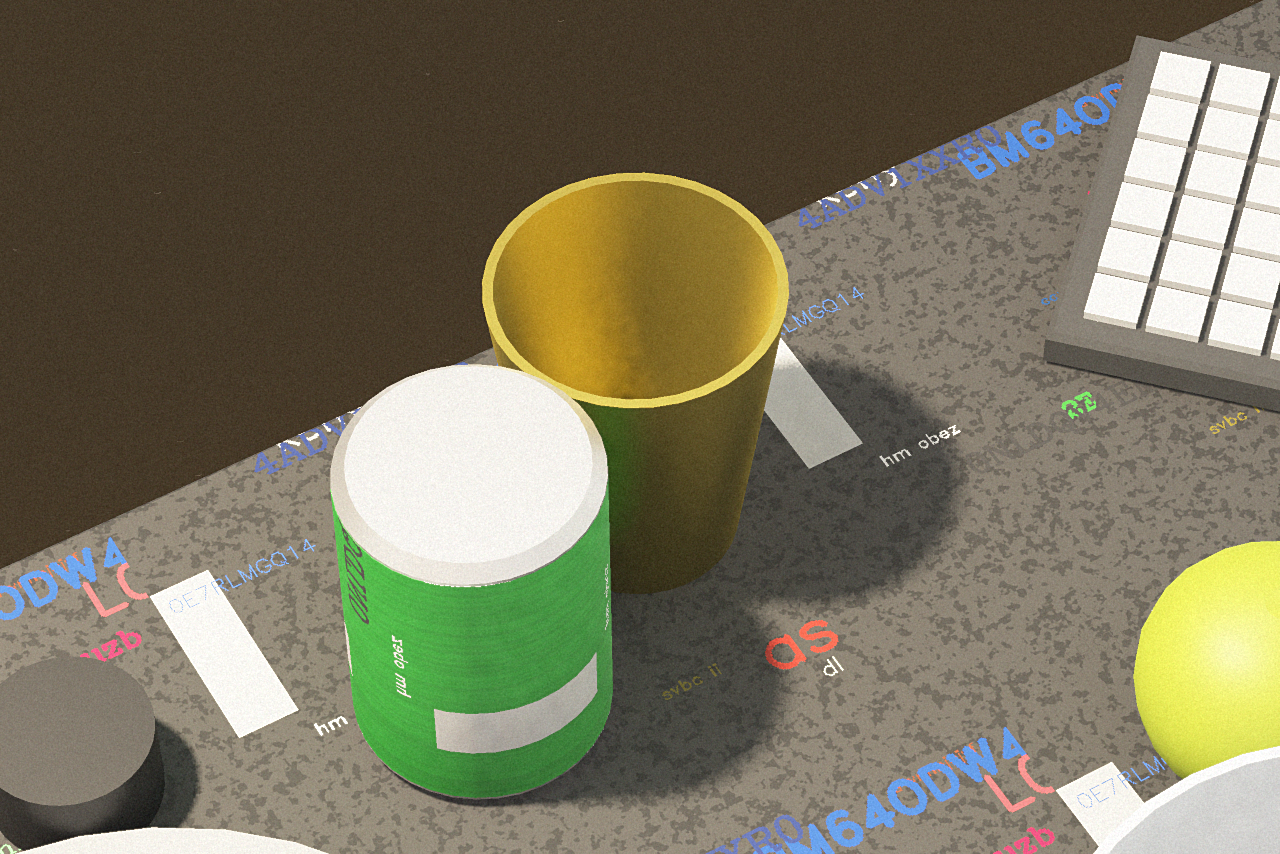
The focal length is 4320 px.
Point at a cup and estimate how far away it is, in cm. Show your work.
Location: (649, 330)
Edge pixels: (576, 182), (740, 510)
Span in the image = √((740 − 576)² + (510 − 182)²) = 367 px
True span ≈ 10.8 cm
Depth = focal length × true span ÷ span in the image = 4320 × 10.8 ÷ 367 = 127.1 cm
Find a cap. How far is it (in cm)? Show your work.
Location: (76, 752)
Edge pixels: (57, 657), (88, 834)
Span in the image = √((88 − 57)² + (834 − 657)²) = 180 px
True span ≈ 5.3 cm
Depth = focal length × true span ÷ span in the image = 4320 × 5.3 ÷ 180 = 127.2 cm
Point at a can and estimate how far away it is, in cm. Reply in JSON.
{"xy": [475, 579], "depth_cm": 112.7}
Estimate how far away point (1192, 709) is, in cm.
116.7
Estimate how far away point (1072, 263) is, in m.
1.31
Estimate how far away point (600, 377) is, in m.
1.27
